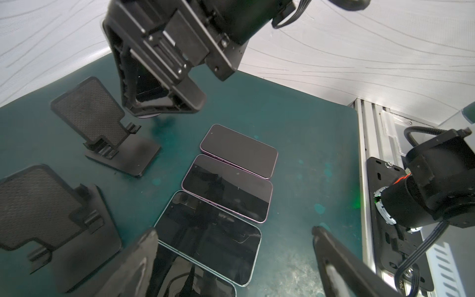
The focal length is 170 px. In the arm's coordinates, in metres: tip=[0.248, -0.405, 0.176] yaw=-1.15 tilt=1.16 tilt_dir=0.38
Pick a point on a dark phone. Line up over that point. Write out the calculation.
Dark phone: pixel (226, 144)
Going straight down, the gripper lands at: (221, 267)
Gap right in the picture ~ 0.003 m
Gap up in the picture ~ 0.192 m
Picture right, in the arm's axes = (cos(yaw), sin(yaw)) = (cos(-1.15), sin(-1.15)) = (0.408, -0.913)
Picture up, in the arm's axes = (-sin(yaw), cos(yaw)) = (0.913, 0.408)
Move = gap right * picture right + gap up * picture up = 0.003 * (0.408, -0.913) + 0.192 * (0.913, 0.408) = (0.177, 0.076) m
Goal = tip + move = (0.248, -0.405) + (0.177, 0.076) = (0.425, -0.329) m
Distance to move = sqrt(0.177**2 + 0.076**2) = 0.193 m
Lined up before moving (within 0.02 m)? 0.193 >= 0.02, so no
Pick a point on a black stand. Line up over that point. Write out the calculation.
Black stand: pixel (86, 107)
Going straight down, the gripper lands at: (221, 267)
Gap right in the picture ~ -0.195 m
Gap up in the picture ~ 0.161 m
Picture right, in the arm's axes = (cos(yaw), sin(yaw)) = (cos(-1.15), sin(-1.15)) = (0.408, -0.913)
Picture up, in the arm's axes = (-sin(yaw), cos(yaw)) = (0.913, 0.408)
Move = gap right * picture right + gap up * picture up = -0.195 * (0.408, -0.913) + 0.161 * (0.913, 0.408) = (0.067, 0.244) m
Goal = tip + move = (0.248, -0.405) + (0.067, 0.244) = (0.315, -0.161) m
Distance to move = sqrt(0.067**2 + 0.244**2) = 0.253 m
Lined up before moving (within 0.02 m)? 0.253 >= 0.02, so no
